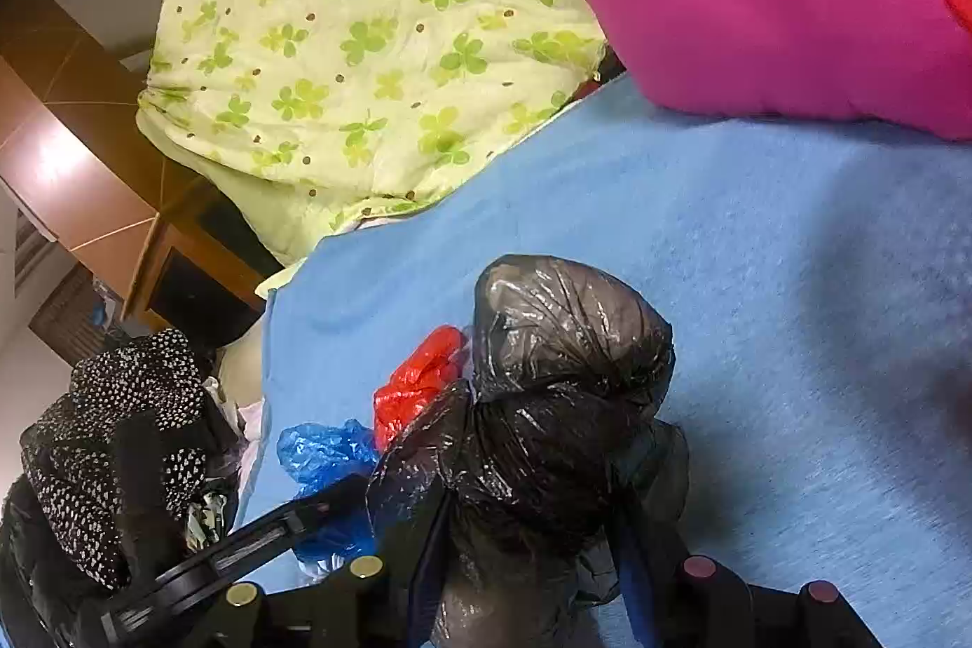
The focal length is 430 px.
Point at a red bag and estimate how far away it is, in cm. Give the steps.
Position in the image: (432, 367)
Opposite edges: (374, 425), (463, 336)
Size in pixels = √((463 - 374)² + (425 - 336)²) = 126 px
True size ≈ 8.7 cm
Distance = focal length · true size / size in pixels = 430 · 8.7 / 126 = 29.7 cm
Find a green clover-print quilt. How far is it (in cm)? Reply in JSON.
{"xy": [357, 38], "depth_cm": 63.3}
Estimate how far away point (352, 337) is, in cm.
52.4
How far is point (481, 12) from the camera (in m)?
0.59
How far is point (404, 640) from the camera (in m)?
0.06
